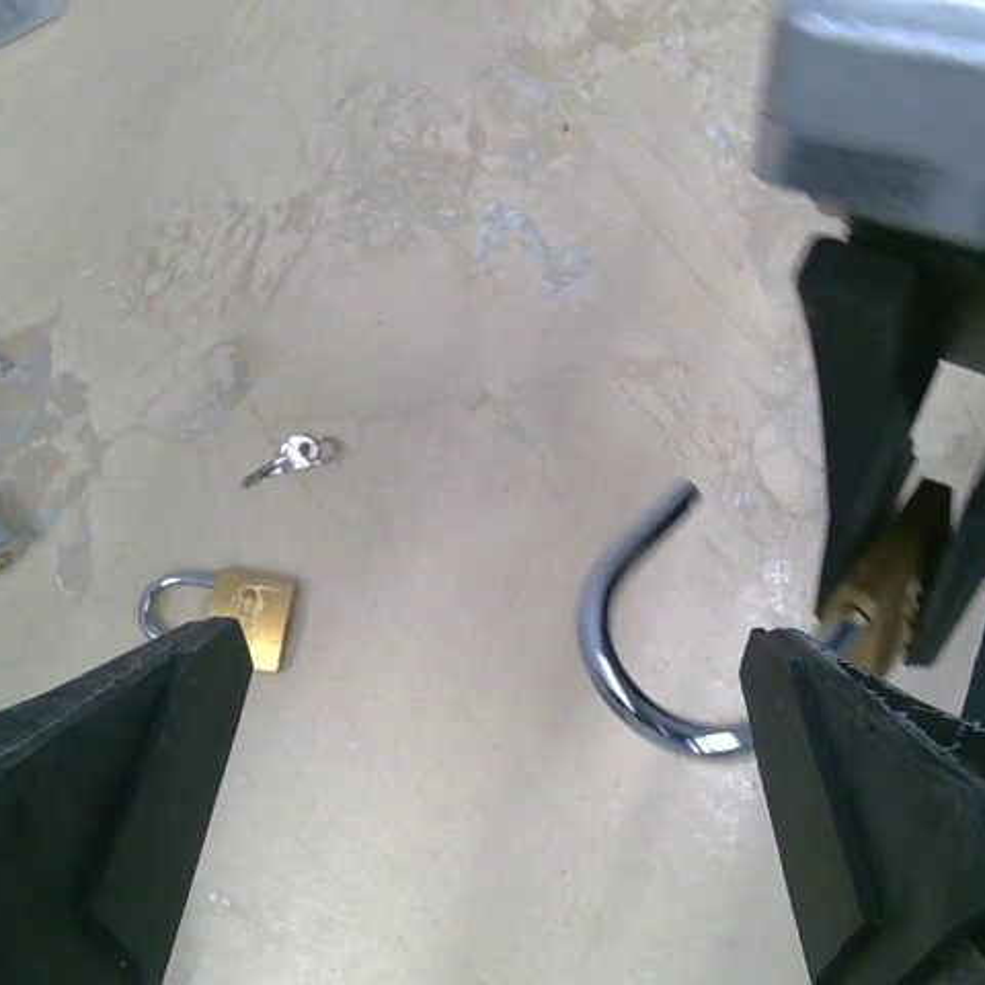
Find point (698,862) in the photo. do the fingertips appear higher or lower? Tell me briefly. The fingertips are higher in the photo.
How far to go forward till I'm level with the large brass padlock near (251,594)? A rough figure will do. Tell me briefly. Estimated 124 mm.
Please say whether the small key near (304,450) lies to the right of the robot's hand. No
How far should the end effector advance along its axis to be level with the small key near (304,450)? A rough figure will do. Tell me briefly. 185 mm or so.
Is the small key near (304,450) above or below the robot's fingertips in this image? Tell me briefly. The small key near (304,450) appears above the robot's fingertips in the image.
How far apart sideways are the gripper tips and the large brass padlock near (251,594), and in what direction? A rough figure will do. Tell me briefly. Should be 106 mm to the left.
